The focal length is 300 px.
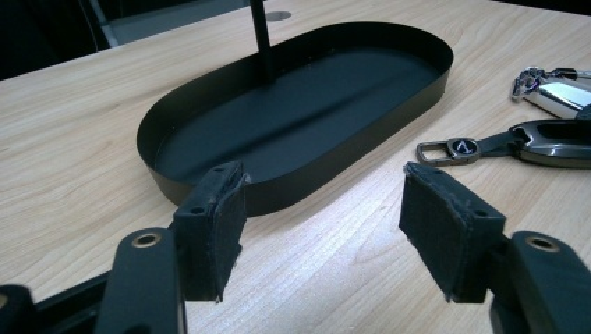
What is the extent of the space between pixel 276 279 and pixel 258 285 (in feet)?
0.034

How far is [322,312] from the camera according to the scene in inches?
5.90

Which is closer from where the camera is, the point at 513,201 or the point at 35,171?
the point at 513,201

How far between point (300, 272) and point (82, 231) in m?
0.146

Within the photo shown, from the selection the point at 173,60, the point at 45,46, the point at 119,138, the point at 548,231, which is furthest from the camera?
the point at 45,46

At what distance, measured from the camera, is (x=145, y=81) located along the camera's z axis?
34.8 centimetres

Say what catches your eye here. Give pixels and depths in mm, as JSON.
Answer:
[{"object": "black oval tray", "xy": [268, 135], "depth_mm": 252}]

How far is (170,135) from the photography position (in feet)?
0.850

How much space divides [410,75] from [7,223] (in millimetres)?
355

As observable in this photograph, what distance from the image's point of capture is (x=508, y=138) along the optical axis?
211 mm

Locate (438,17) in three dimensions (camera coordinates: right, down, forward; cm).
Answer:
(20.3, -21.4, 42.8)

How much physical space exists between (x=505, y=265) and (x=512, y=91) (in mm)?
278

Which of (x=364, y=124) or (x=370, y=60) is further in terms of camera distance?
(x=370, y=60)

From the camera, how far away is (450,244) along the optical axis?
0.075 meters

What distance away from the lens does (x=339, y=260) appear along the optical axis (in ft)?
0.555

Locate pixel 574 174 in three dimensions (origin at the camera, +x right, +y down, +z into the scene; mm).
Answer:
(187, 5, 201)

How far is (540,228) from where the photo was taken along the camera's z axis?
6.83 inches

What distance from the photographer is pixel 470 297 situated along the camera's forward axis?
0.074m
